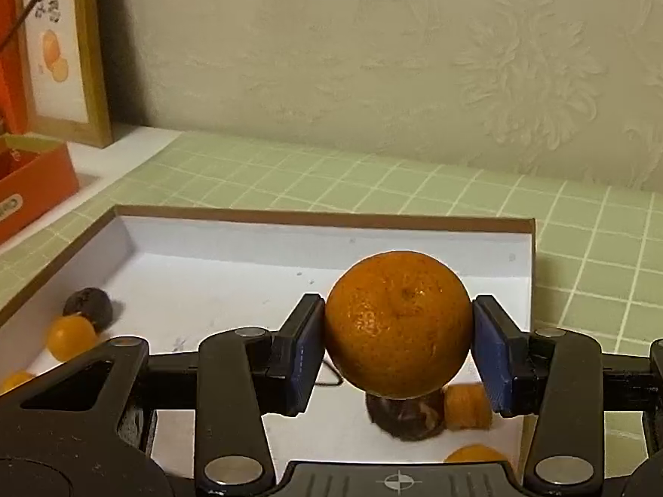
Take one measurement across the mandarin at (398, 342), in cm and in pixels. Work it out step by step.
True size ~ 3.6 cm
Endpoints: (398, 251), (398, 400)
Apparent size = 400 - 251 = 149 px
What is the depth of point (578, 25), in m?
0.428
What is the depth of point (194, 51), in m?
0.643
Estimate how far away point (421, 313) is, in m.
0.123
